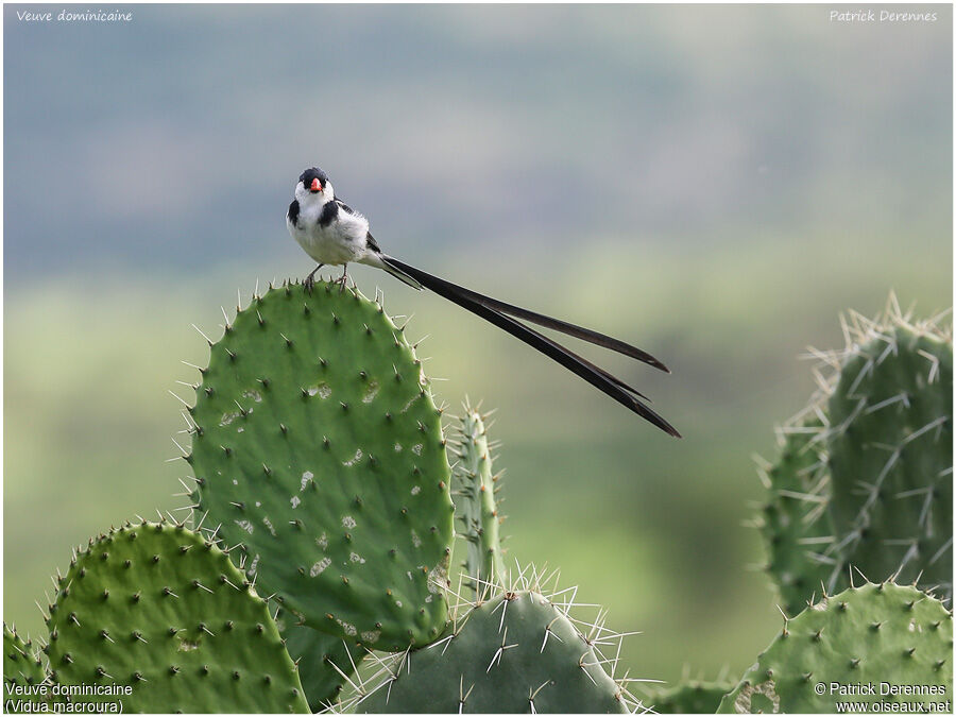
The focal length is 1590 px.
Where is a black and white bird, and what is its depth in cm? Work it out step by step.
Pixel: (359, 246)
Edge pixels: (289, 205), (678, 434)
Apparent size = √((678 − 289)² + (434 − 205)²) = 451 px
Physical size ≈ 27.2 cm
Distance = focal length × physical size ÷ apparent size = 1590 × 27.2 ÷ 451 = 95.9 cm
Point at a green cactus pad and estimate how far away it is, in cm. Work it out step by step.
Pixel: (328, 464)
Edge pixels: (271, 289), (389, 649)
Apparent size = √((389 − 271)² + (649 − 289)²) = 379 px
Physical size ≈ 20.2 cm
Distance = focal length × physical size ÷ apparent size = 1590 × 20.2 ÷ 379 = 84.7 cm
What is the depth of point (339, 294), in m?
0.850
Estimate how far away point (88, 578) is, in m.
0.763
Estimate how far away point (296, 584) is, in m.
0.842
